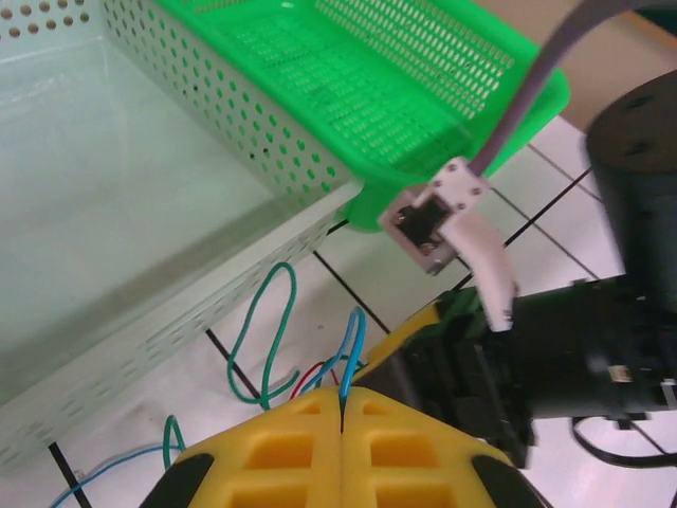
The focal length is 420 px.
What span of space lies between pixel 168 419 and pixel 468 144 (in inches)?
14.51

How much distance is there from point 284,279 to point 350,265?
0.178 feet

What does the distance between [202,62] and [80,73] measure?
0.139m

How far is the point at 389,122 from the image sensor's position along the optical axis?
1.404ft

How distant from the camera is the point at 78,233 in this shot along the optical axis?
0.942 feet

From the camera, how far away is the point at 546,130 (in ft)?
1.620

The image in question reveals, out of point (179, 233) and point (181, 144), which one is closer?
point (179, 233)

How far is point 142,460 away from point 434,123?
392 mm

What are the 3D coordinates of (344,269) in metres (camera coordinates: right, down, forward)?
(0.006, 0.010, 0.322)

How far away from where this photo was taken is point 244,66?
27.7 cm

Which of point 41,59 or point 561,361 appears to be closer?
point 561,361

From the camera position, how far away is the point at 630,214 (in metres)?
0.123

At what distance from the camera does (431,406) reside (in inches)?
7.13

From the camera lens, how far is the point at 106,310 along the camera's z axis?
0.263 m

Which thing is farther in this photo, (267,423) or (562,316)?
(562,316)

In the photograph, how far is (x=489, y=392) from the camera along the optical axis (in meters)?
0.162

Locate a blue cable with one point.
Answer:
(357,341)

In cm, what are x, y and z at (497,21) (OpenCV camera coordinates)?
(15.3, -22.3, 39.3)
